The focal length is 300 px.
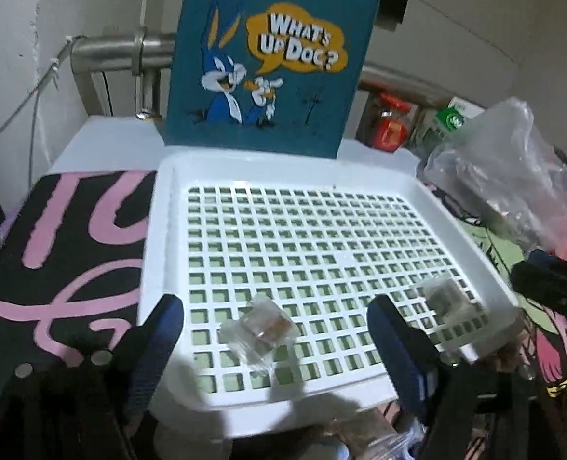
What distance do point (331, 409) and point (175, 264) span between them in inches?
5.63

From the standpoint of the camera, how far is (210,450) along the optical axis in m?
0.127

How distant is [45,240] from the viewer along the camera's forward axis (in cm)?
19.6

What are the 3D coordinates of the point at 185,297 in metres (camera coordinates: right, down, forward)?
(-0.065, 0.046, 0.189)

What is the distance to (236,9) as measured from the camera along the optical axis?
288mm

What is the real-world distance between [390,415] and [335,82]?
1.298 feet

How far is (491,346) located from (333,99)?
36.4 cm

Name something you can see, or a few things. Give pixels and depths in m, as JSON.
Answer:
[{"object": "packet", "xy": [262, 328], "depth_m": 0.166}, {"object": "white tray", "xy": [163, 239], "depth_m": 0.190}, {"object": "brushed metal pipe", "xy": [119, 51], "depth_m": 0.330}, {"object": "matt printed cloth", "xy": [77, 239], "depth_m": 0.209}, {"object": "blue tote bag", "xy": [270, 53], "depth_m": 0.337}]

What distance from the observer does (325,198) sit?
0.320 m

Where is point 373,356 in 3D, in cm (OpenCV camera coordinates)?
(6.2, 8.7, 18.4)

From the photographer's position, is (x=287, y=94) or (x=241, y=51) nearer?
(x=241, y=51)

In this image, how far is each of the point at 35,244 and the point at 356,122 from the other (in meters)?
0.561

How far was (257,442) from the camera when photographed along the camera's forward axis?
13.7cm

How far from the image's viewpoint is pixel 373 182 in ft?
1.174

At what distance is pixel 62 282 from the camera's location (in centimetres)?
17.6

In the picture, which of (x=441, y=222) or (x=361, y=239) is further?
(x=441, y=222)

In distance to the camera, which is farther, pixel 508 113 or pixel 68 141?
pixel 68 141

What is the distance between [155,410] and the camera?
4.32 inches
